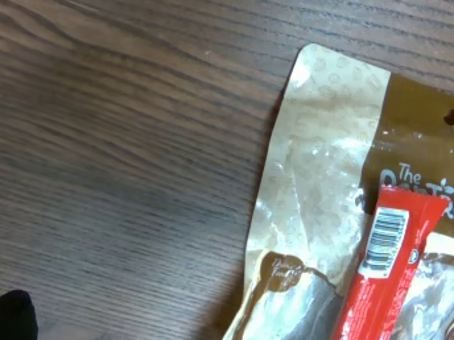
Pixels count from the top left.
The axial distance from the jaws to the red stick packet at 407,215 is 3 inches.
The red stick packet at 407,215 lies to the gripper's right.
